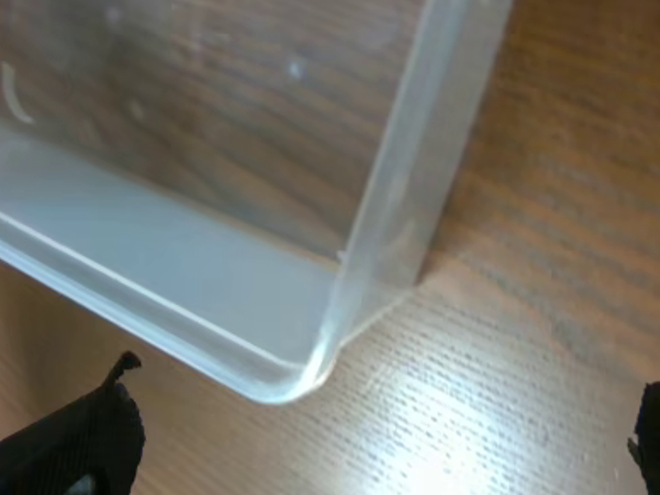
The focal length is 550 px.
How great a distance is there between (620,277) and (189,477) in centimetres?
24.0

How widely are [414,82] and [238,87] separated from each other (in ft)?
0.303

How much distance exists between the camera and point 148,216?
0.265 meters

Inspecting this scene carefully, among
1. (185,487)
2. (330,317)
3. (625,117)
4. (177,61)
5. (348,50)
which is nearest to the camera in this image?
(330,317)

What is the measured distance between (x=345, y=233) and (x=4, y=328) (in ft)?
0.819

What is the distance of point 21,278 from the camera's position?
0.357 metres

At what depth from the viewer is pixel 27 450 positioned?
7.2cm

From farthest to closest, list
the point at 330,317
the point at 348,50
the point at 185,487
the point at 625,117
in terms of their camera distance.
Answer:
the point at 185,487 > the point at 348,50 > the point at 625,117 > the point at 330,317

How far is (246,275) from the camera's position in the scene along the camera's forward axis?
224 mm

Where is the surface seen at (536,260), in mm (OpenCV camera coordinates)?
(81, 5, 210)

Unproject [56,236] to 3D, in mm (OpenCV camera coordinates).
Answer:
(-100, -4, 213)

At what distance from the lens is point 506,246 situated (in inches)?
8.45

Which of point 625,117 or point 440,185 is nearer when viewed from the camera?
point 625,117

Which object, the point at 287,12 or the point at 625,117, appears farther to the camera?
the point at 287,12

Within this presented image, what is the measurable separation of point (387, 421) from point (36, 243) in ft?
0.516

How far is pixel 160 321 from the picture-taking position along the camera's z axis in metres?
0.176

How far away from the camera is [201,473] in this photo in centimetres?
30.1

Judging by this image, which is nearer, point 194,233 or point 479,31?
point 479,31

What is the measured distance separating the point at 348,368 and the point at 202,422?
94mm

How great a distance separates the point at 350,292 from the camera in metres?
0.138

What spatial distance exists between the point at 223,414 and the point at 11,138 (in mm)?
208

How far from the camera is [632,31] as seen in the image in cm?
18.6

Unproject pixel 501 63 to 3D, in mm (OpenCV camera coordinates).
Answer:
(68, -73, 209)
